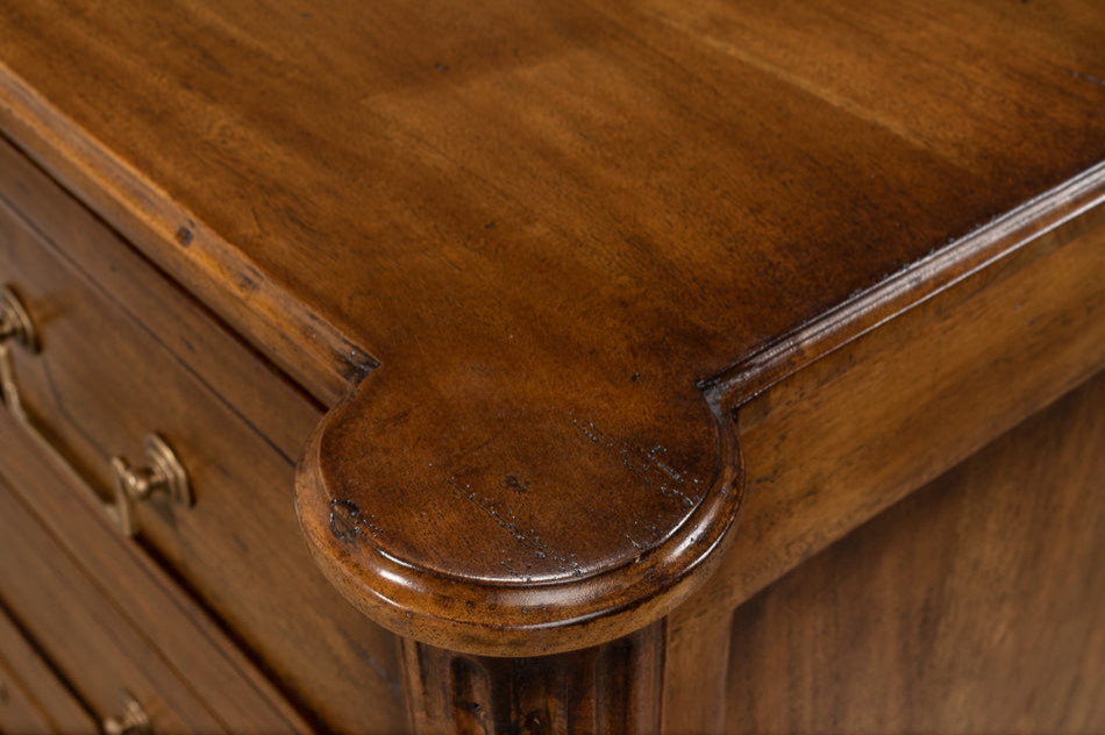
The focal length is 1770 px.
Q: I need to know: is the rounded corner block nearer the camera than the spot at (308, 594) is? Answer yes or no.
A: yes
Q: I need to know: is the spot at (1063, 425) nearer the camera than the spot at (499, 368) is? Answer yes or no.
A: no
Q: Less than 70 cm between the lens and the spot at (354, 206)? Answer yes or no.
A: yes
